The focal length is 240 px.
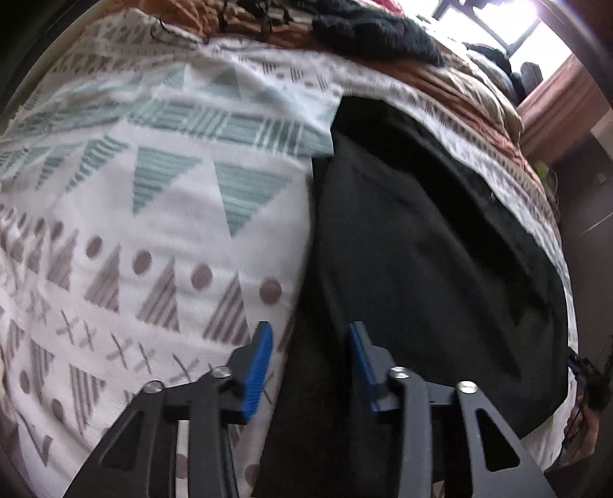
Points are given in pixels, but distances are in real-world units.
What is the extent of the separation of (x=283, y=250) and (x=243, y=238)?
1.16 inches

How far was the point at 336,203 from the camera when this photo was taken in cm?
15.6

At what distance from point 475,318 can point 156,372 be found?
0.228 meters

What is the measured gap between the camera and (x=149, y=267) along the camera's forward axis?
0.432 ft

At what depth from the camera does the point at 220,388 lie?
6.8cm

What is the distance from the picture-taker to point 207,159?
18.0 cm

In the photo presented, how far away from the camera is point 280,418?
0.379 feet

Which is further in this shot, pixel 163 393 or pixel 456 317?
pixel 456 317

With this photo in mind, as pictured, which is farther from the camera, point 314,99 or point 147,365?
point 314,99

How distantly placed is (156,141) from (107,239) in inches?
4.31

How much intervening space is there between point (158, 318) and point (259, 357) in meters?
0.080

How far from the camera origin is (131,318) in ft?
0.376

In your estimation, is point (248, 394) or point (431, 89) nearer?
point (248, 394)

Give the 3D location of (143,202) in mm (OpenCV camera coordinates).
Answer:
(-128, -49, 145)

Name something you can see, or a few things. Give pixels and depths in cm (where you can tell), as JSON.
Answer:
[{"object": "dark knitted garment", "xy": [376, 34]}, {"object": "large black garment", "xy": [421, 245], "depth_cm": 15.9}]

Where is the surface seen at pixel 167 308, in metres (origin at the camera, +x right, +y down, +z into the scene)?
(-0.088, 0.027, 0.126)

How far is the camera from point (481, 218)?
190mm

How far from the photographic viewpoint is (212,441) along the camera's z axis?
45 millimetres
